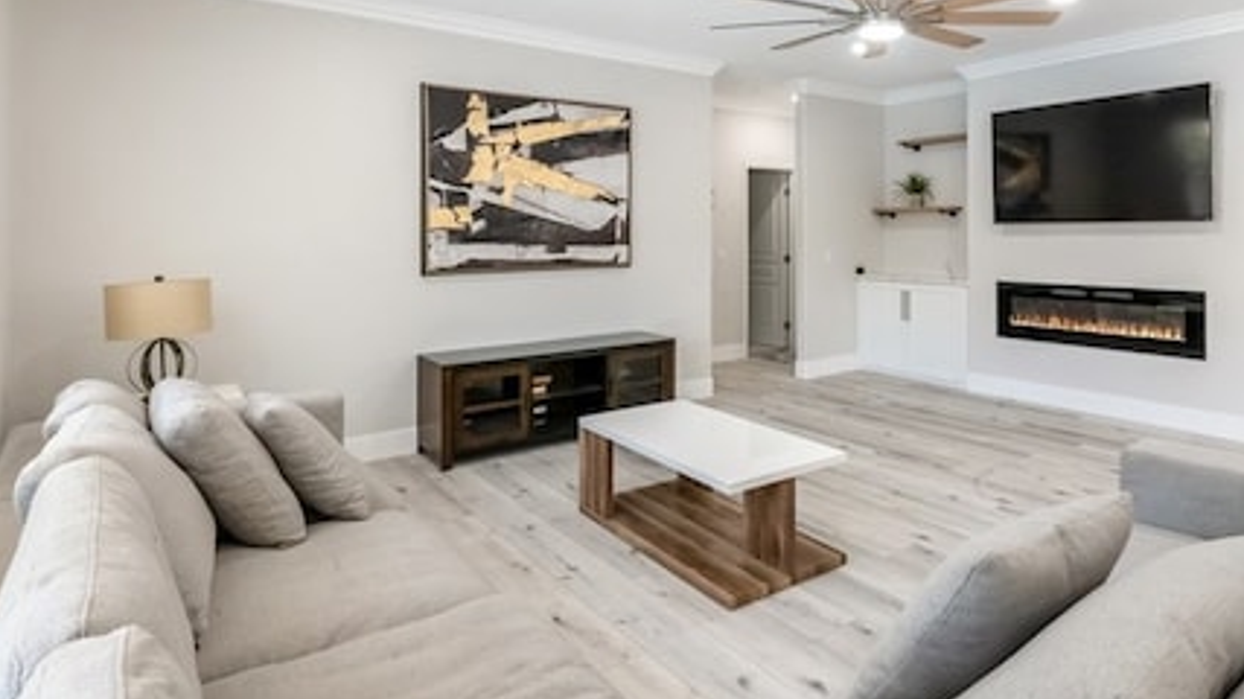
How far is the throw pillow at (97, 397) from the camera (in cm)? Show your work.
Endpoints: (42, 421), (145, 410)
Real size ≈ 31.0 cm
Size in pixels = √((145 - 42)² + (421 - 410)²) = 104 px
Focal length ≈ 770 px
Depth = focal length · real size / size in pixels = 770 · 31.0 / 104 = 229.5 cm
